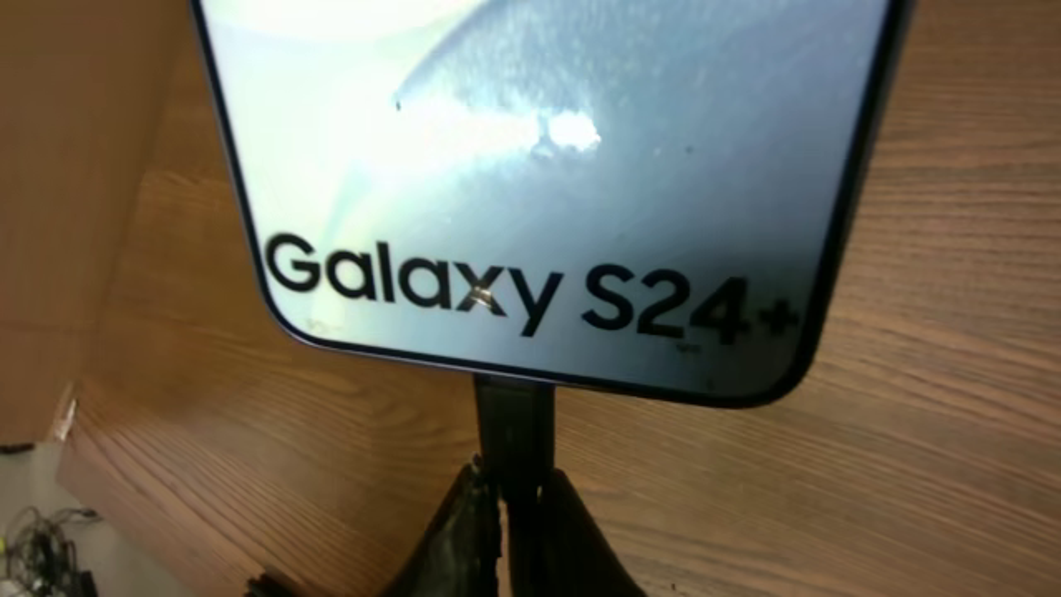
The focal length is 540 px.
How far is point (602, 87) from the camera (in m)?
0.057
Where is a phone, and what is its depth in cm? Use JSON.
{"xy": [547, 176], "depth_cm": 6.2}
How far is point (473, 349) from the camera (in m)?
0.074
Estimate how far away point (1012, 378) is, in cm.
30.2
